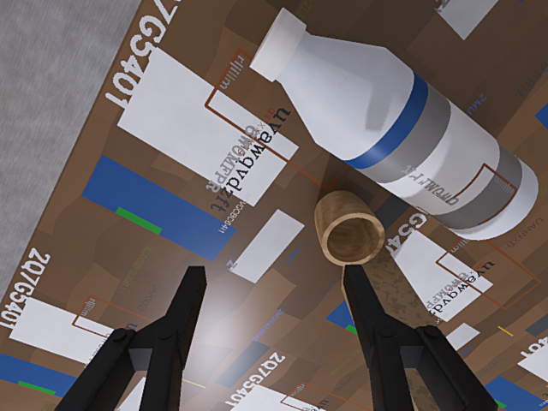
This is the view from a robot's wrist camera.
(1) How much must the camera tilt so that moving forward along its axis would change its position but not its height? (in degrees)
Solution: 62
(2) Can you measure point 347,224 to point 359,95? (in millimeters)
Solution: 110
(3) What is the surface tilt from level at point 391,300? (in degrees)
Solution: 90
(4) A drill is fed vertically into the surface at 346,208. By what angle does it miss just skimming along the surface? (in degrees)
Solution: 1
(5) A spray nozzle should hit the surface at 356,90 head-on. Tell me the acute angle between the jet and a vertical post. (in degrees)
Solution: 26
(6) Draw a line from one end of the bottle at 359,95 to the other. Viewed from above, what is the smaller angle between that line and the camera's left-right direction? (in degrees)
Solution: 33
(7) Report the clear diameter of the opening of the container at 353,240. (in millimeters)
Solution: 34
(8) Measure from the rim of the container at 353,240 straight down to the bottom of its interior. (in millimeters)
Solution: 32
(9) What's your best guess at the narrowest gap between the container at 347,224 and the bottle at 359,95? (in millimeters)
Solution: 17
